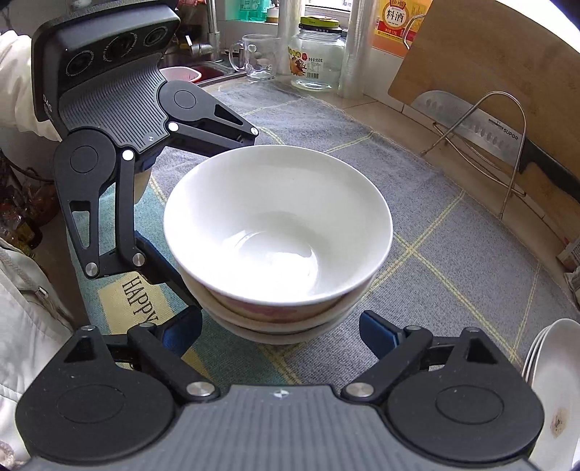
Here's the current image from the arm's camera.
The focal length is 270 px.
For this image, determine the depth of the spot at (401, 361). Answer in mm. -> 69 millimeters
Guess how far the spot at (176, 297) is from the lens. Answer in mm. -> 194 millimeters
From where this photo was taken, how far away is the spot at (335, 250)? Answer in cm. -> 14.9 centimeters
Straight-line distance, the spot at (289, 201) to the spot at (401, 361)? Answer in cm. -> 11.7 centimeters
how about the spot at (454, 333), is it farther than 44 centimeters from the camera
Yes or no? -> no
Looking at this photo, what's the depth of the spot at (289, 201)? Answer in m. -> 0.163 meters
